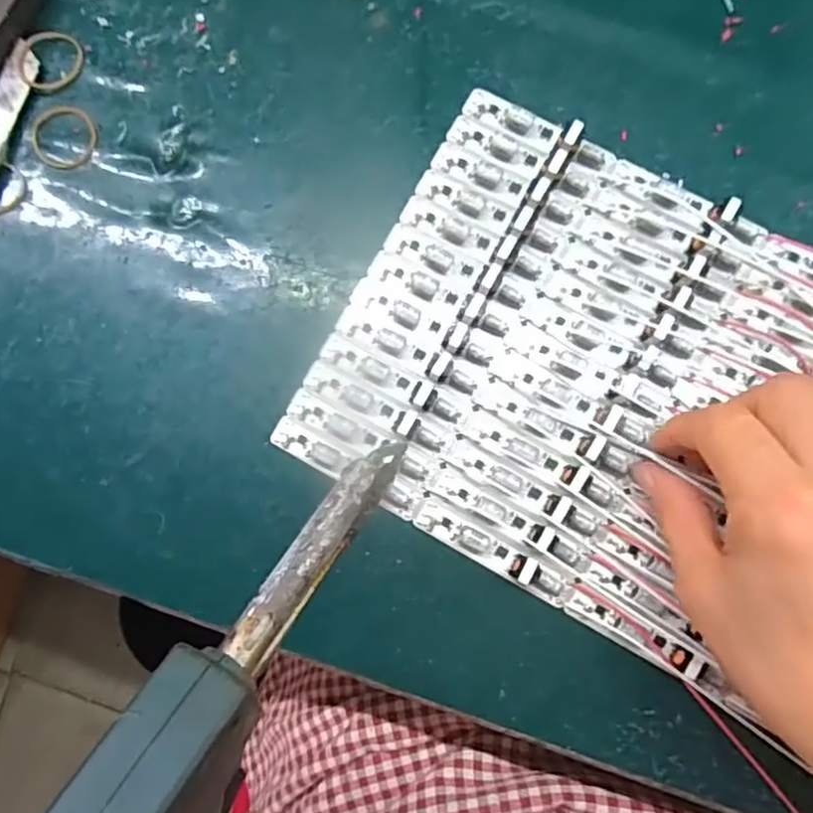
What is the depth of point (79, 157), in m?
0.31
